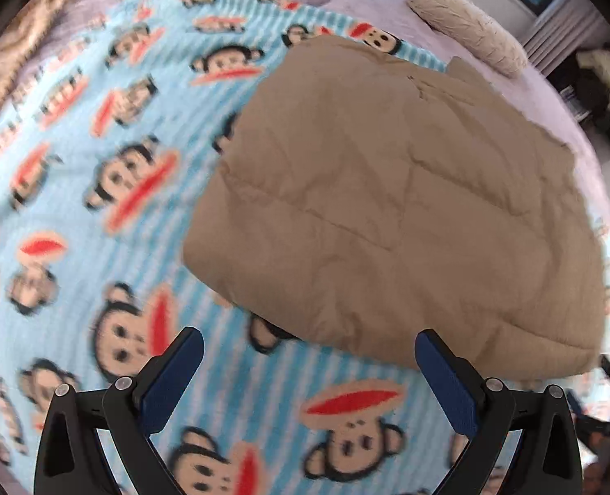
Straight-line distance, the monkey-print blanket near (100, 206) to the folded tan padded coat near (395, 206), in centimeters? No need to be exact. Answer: Somewhere around 21 centimeters.
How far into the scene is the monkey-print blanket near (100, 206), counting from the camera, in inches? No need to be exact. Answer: Around 6 inches.
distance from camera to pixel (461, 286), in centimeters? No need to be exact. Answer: 14 centimeters, roughly.
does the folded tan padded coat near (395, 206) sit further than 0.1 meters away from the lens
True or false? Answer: true
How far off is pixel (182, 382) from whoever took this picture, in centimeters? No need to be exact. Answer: It's 8 centimeters away.
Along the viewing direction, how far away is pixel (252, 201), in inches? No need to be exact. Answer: About 5 inches.
